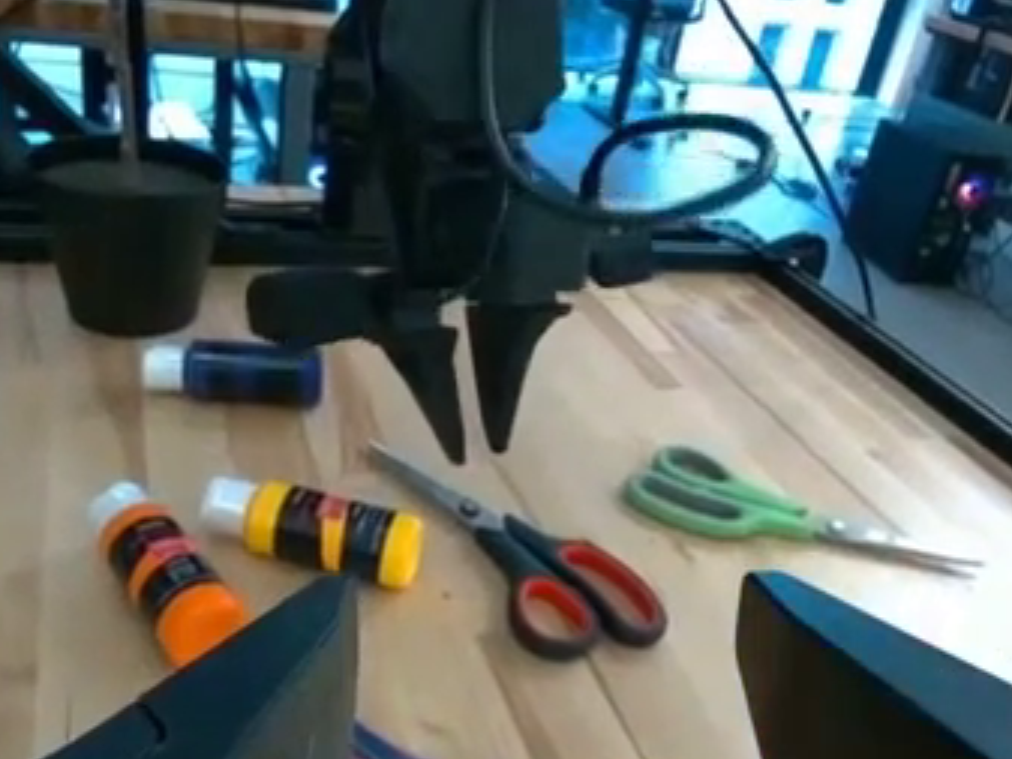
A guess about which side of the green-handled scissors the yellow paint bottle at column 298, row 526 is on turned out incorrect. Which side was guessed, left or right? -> right
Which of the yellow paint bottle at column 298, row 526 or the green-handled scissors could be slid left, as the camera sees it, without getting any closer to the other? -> the yellow paint bottle
